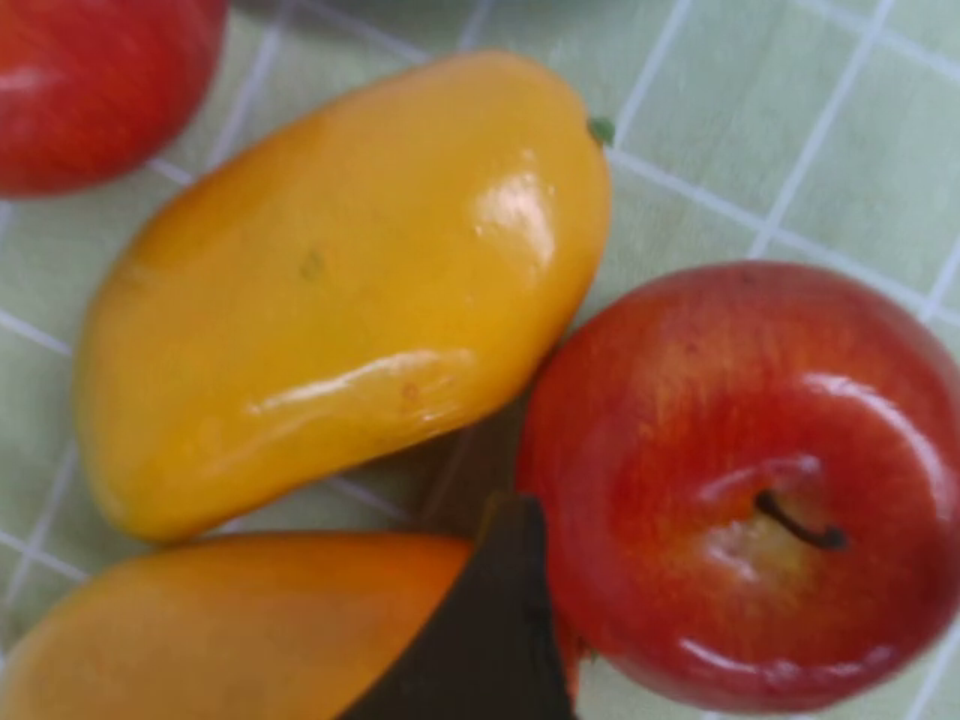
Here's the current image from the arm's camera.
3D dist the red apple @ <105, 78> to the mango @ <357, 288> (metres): 0.06
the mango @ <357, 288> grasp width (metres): 0.06
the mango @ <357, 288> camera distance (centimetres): 15
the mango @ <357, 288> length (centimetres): 11
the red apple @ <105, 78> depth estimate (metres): 0.16
